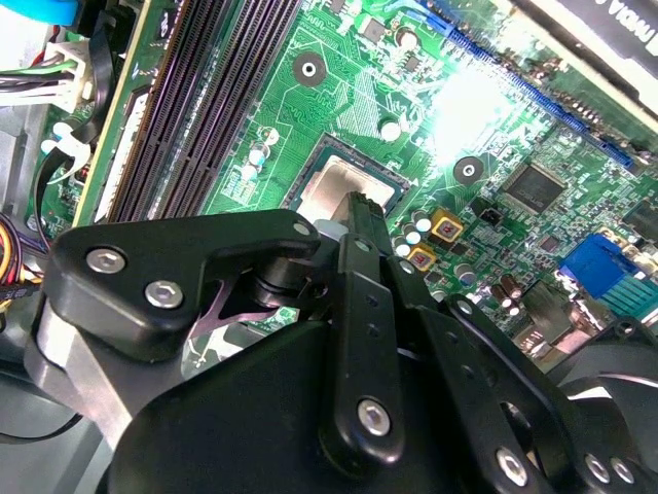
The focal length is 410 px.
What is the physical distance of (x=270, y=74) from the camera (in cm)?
14.9

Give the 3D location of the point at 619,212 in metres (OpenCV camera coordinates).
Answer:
(0.127, -0.014, 0.176)

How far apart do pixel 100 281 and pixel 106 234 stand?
0.013m

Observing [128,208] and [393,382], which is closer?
[393,382]

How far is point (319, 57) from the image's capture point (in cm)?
14.5

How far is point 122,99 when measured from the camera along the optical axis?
4.80 inches

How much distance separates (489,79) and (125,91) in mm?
124

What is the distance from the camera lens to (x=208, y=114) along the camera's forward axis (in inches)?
6.07

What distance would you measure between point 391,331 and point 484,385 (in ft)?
0.073

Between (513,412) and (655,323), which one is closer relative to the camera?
(513,412)

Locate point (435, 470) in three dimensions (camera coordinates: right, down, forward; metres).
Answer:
(0.018, 0.038, 0.067)

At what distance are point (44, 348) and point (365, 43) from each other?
13.1cm

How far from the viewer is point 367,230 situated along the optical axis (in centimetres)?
14.2

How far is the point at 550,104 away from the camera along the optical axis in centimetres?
14.2

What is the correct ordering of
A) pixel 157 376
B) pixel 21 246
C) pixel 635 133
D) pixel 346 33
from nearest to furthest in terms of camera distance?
pixel 157 376, pixel 635 133, pixel 346 33, pixel 21 246

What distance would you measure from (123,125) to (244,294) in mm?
73

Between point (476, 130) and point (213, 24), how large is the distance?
0.340 feet

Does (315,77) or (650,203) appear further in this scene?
(650,203)

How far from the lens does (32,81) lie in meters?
0.120

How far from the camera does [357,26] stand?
0.140 metres

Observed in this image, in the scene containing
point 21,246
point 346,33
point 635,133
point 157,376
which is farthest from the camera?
point 21,246

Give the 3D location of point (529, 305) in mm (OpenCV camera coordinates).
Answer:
(98, 29, 196)

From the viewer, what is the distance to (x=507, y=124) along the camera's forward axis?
0.515ft
